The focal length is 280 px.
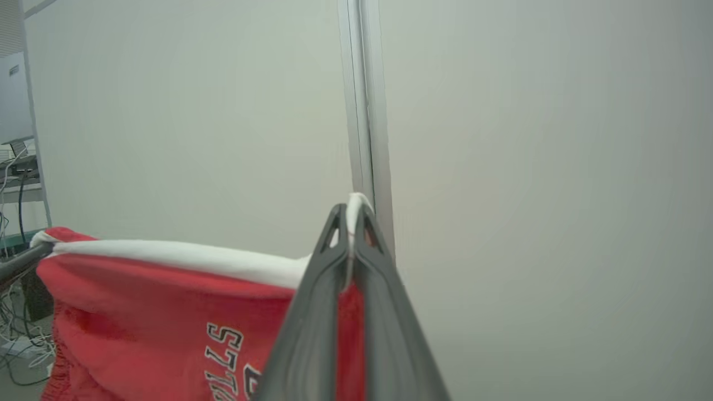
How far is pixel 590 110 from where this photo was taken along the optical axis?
0.369m

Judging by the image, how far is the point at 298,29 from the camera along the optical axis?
489 mm

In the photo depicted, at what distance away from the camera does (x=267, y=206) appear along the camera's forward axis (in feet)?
1.812

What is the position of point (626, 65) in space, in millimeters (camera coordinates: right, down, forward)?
(368, -176, 349)

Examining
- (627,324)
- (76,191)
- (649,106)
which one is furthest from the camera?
(76,191)

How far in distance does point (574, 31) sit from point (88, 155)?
106.1 cm

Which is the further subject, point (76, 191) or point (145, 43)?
point (76, 191)

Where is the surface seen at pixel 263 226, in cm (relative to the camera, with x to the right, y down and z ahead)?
(-18.5, 6.1, 55.9)

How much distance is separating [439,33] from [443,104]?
10.8cm

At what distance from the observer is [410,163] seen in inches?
17.97

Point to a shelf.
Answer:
[17, 167]

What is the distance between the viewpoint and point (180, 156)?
0.601 meters

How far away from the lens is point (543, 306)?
42.1cm

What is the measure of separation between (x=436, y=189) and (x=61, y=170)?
3.290ft

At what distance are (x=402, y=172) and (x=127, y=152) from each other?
66.1cm

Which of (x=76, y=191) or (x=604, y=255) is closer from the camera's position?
(x=604, y=255)

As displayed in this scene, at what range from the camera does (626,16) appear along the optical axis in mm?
341

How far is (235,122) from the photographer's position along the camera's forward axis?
0.550m
